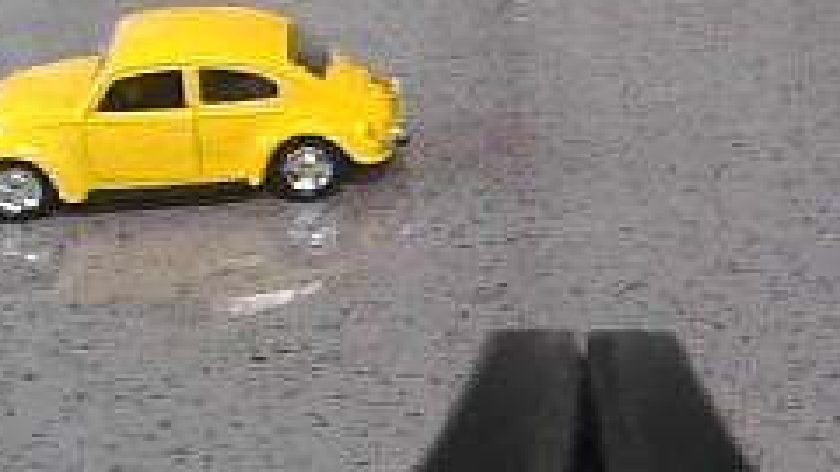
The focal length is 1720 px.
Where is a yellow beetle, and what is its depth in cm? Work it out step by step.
Location: (208, 96)
Endpoints: (162, 8), (175, 186)
Apparent span = √((175 - 162)² + (186 - 8)²) = 178 px
Actual span ≈ 4.6 cm
Distance from the camera = focal length × actual span / apparent span = 1720 × 4.6 / 178 = 44.4 cm
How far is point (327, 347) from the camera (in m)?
0.36
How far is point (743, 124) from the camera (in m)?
0.46
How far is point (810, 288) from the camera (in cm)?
37.7
